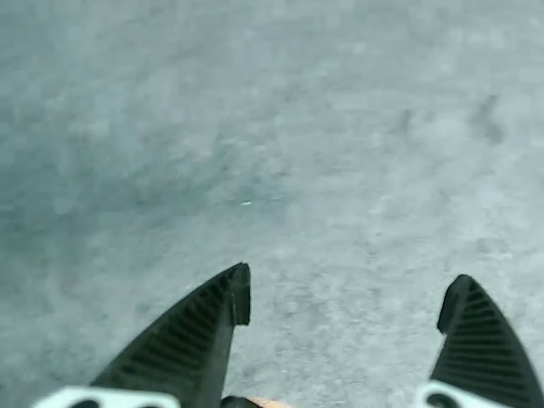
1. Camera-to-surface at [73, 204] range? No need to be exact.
0.18 meters from the camera.
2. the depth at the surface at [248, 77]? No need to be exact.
The camera is 0.17 meters from the surface at [248, 77].
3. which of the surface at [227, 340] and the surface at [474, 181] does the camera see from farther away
That would be the surface at [474, 181].
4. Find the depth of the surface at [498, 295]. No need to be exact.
The camera is 0.20 meters from the surface at [498, 295].
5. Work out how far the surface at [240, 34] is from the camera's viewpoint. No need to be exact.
Around 0.17 meters.
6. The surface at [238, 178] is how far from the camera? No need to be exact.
It's roughly 0.18 meters from the lens.
